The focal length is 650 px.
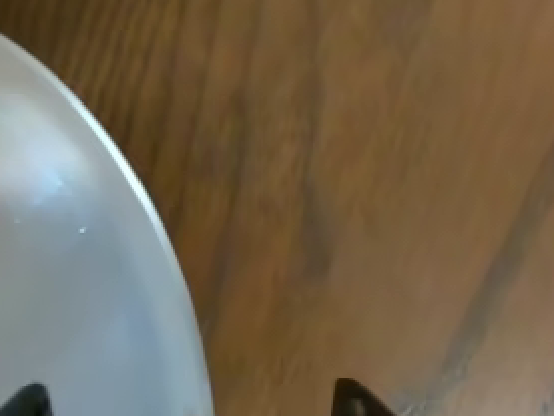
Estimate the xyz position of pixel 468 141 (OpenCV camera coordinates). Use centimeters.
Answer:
(4.7, -1.7, 17.0)

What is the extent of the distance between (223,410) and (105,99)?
0.280 feet

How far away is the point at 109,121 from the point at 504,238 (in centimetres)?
10.3

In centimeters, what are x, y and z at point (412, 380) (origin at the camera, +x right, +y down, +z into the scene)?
(3.1, 4.1, 16.1)

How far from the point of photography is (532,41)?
0.175m

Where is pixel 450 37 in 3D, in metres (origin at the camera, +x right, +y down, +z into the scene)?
(0.044, -0.044, 0.174)

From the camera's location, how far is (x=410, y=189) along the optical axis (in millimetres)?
168

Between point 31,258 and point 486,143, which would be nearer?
point 31,258

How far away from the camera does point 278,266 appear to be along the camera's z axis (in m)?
0.164

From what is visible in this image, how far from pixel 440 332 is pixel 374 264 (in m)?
0.022

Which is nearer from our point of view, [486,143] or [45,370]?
[45,370]

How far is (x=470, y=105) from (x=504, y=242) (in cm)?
3.5

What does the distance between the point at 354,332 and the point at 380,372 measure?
1.1 cm

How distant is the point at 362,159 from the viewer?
169 mm

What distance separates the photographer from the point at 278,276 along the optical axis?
6.44 inches

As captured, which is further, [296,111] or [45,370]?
[296,111]

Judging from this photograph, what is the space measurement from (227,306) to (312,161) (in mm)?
42

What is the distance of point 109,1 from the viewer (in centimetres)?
17.3

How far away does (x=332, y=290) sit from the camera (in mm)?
164

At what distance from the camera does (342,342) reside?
0.531 feet

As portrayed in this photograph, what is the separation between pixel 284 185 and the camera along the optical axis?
0.548 feet
